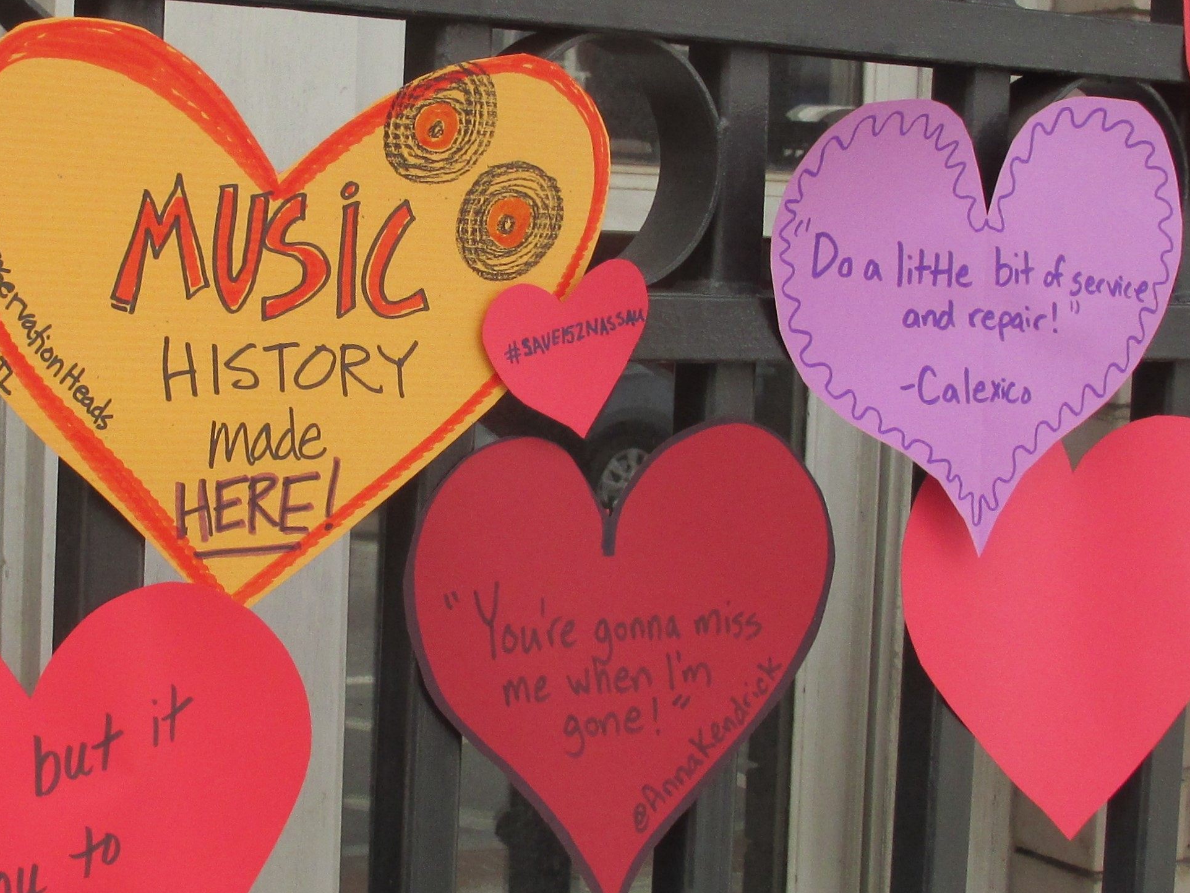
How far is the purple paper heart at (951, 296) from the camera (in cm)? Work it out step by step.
Endpoints: (959, 116), (959, 513)
Real size ≈ 22.0 cm
Size in the image = 513 - 116 = 397 px
Focal length ≈ 1730 px
Depth = focal length × real size / size in the image = 1730 × 22.0 / 397 = 95.9 cm
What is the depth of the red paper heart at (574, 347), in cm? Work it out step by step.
Endpoints: (622, 258), (534, 409)
Real size ≈ 8.5 cm
Size in the image = √((622 - 534)² + (409 - 258)²) = 175 px
Depth = focal length × real size / size in the image = 1730 × 8.5 / 175 = 84.0 cm
